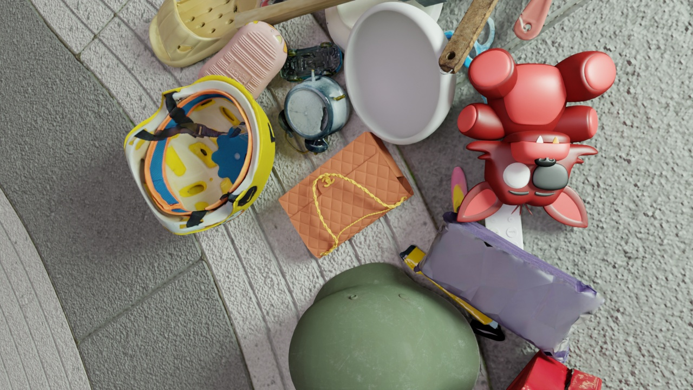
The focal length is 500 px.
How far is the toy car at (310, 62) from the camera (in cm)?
74.2
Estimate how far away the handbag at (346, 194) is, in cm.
71.1
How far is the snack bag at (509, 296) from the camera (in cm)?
59.9
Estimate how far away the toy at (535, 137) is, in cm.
57.0
